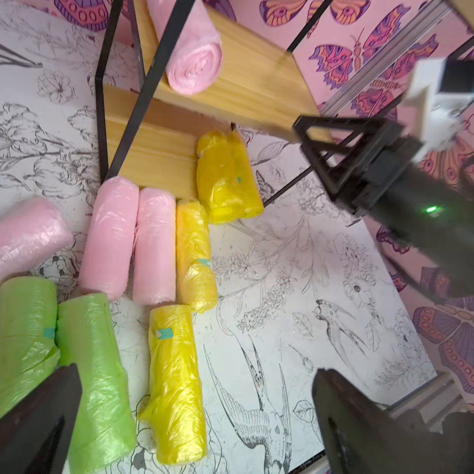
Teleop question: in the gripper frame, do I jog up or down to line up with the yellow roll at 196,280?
Move the gripper down.
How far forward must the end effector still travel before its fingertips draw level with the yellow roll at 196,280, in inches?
8.2 inches or so.
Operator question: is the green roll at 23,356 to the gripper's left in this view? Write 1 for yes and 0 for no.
1
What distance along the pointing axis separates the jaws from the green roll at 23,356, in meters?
Around 0.086 meters to go.
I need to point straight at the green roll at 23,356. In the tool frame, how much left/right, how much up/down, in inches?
Go 5.6 inches left and 3.6 inches down.
